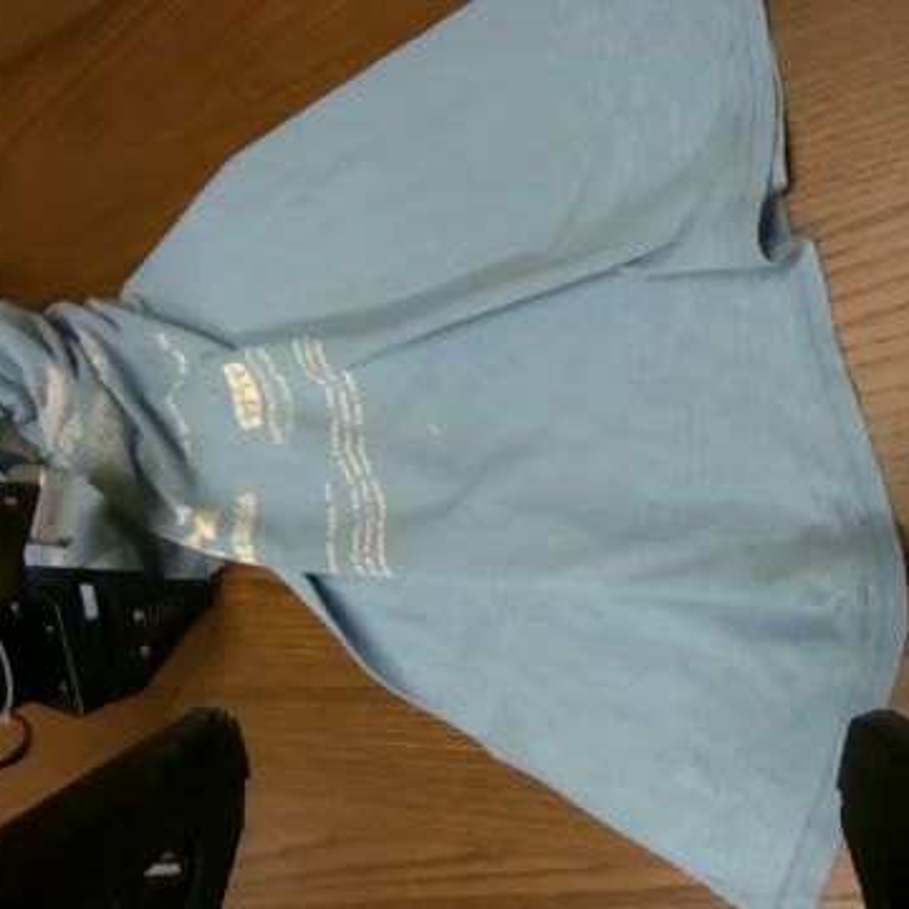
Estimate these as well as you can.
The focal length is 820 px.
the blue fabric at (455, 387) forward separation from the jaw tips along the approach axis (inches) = 12.8
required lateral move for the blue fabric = left
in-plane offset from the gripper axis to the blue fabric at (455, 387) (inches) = left: 1.8, down: 2.9
